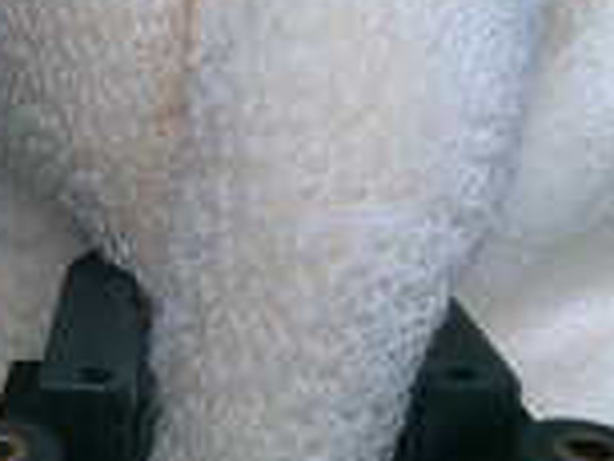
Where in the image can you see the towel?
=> (307,282)
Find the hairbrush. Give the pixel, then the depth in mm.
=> not in frame
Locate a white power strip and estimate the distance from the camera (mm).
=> white power strip not found
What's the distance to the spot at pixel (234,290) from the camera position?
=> 82 millimetres
